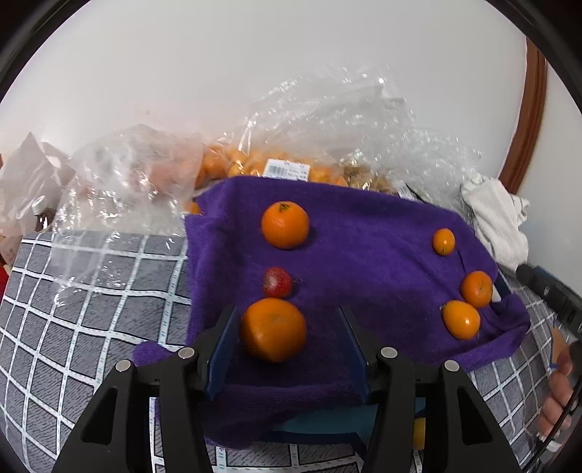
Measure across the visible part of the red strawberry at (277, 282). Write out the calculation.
True size: about 2.1 cm
Edges: (263, 280), (293, 285)
Size in the image = sqrt((293 - 263)^2 + (285 - 280)^2) = 30 px
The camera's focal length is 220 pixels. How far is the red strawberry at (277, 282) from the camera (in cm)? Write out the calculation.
Depth = focal length * true size / size in the image = 220 * 2.1 / 30 = 15.4 cm
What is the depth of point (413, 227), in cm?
25.6
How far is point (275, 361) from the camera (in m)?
0.114
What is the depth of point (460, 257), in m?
0.237
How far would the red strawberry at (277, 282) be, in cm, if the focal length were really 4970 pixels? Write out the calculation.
Depth = focal length * true size / size in the image = 4970 * 2.1 / 30 = 347.9 cm
